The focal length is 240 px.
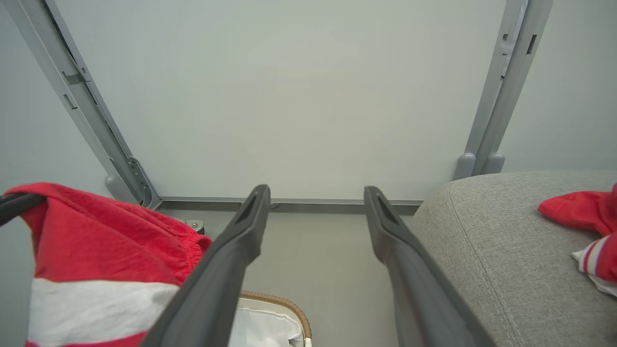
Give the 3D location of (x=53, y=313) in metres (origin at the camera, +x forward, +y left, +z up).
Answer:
(0.129, 0.151, -0.083)

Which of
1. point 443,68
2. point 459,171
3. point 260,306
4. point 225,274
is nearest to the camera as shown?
point 225,274

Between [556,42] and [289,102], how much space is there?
1.785 feet

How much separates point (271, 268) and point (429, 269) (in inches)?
24.09

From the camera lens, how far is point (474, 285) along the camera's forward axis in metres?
0.233

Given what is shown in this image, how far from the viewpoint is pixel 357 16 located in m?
0.451

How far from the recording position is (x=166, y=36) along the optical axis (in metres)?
0.508

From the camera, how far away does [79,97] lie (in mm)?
563

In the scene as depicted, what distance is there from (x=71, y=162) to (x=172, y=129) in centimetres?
23.2

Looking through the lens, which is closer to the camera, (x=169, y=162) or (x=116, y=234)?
(x=116, y=234)

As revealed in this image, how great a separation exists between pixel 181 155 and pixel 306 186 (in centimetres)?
37.9

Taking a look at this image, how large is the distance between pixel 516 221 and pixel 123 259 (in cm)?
37.3

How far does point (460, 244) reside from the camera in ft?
0.890

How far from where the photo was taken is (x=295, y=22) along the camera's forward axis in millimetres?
467

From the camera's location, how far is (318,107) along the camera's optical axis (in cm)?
56.3

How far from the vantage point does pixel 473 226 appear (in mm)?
276

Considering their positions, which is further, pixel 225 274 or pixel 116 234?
pixel 116 234

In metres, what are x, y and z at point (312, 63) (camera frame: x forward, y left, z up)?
(0.510, -0.009, 0.238)

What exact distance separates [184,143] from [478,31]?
0.741 metres

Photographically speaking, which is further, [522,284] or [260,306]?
[260,306]

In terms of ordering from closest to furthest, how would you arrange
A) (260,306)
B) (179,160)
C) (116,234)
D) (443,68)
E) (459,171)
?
(116,234), (260,306), (443,68), (459,171), (179,160)

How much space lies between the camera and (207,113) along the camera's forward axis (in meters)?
0.605

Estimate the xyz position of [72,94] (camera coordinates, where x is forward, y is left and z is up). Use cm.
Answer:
(54.2, 57.0, 19.2)
